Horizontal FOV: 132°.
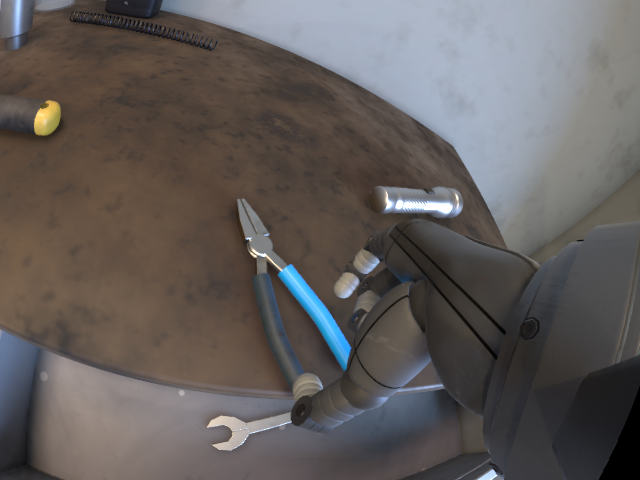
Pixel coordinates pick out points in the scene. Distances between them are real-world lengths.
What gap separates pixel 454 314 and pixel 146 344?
0.151 m

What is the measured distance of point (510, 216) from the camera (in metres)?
0.997

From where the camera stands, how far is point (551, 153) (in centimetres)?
71.3

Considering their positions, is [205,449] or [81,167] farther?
[205,449]

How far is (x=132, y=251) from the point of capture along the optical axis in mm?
149

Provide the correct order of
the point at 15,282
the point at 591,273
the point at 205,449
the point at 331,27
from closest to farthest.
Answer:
the point at 591,273
the point at 15,282
the point at 205,449
the point at 331,27

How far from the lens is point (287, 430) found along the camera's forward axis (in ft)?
0.871

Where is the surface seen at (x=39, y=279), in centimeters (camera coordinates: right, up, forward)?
(-16.7, -2.4, 10.4)

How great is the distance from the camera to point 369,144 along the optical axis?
40.1cm

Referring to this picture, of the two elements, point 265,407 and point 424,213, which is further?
point 424,213

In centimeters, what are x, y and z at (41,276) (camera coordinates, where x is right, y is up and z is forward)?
(-16.7, -2.2, 10.5)

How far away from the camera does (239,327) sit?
0.162m

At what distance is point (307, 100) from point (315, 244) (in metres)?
0.266

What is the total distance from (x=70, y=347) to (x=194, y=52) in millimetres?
410

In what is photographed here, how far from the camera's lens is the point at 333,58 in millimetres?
527

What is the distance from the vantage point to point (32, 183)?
12.3cm

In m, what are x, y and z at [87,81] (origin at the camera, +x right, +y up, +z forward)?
(-0.256, 0.174, 0.193)

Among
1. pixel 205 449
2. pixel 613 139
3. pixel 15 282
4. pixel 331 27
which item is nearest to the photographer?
pixel 15 282

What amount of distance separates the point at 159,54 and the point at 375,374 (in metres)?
0.433

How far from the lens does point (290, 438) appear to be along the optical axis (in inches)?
10.27

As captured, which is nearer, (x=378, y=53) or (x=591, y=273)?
(x=591, y=273)

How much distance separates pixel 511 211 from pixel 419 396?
950mm

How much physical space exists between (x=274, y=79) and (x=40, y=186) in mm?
355
